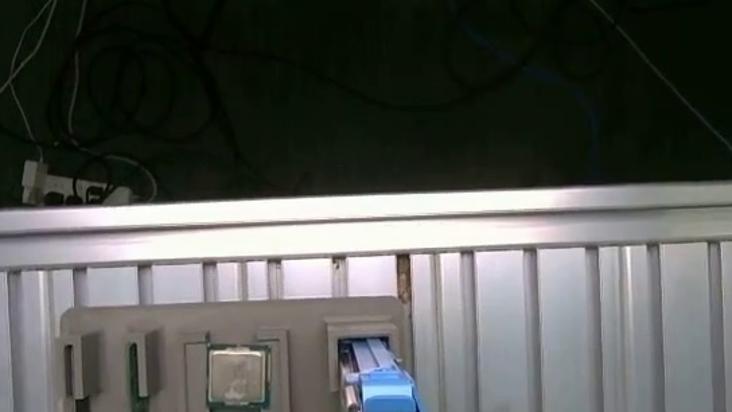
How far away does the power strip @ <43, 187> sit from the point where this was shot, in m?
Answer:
1.111 m.
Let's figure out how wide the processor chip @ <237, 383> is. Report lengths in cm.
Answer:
3.4 cm.
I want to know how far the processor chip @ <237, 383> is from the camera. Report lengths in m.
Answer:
0.305 m.
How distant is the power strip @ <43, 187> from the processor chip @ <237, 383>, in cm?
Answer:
101.7 cm.
